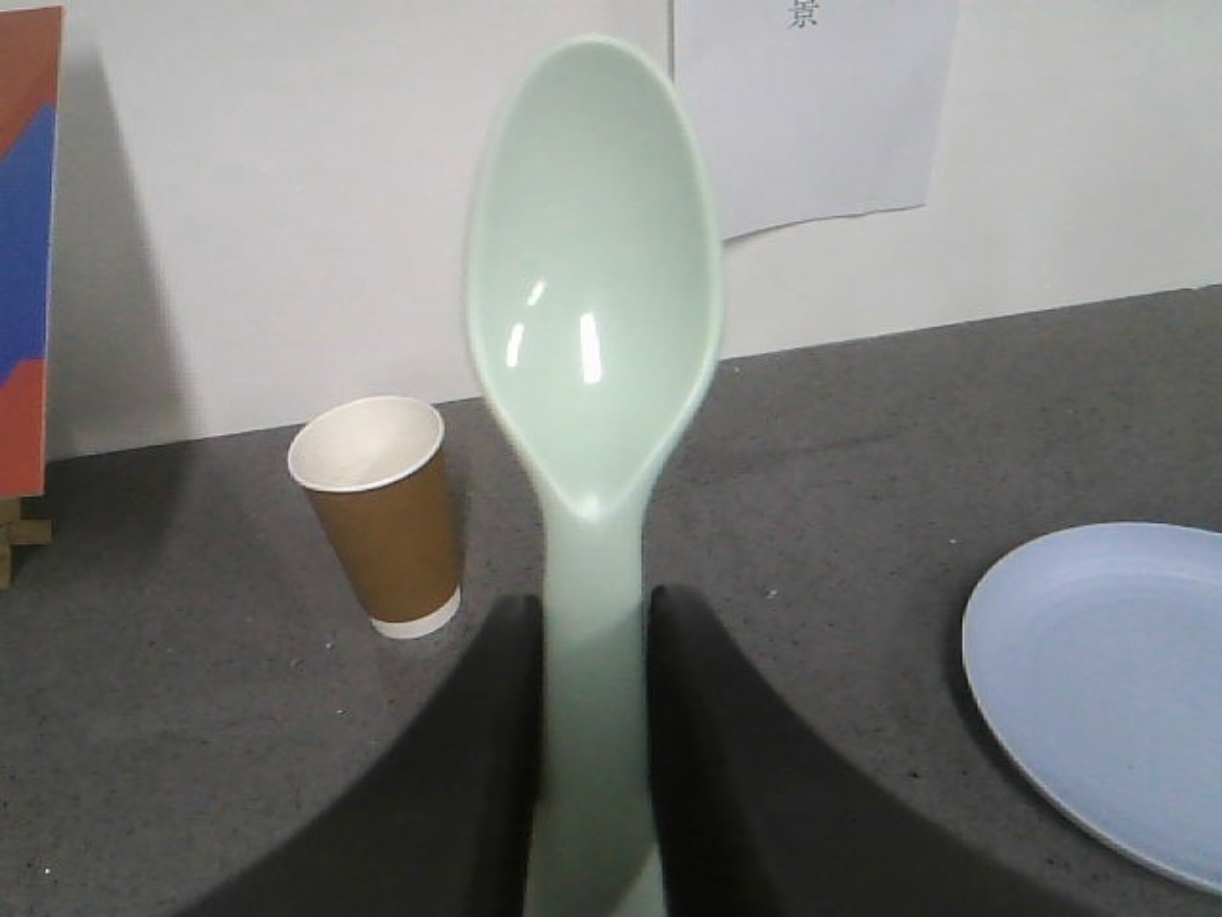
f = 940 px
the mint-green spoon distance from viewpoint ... 128 millimeters
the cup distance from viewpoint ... 510 millimeters
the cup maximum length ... 145 millimeters
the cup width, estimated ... 78 millimeters
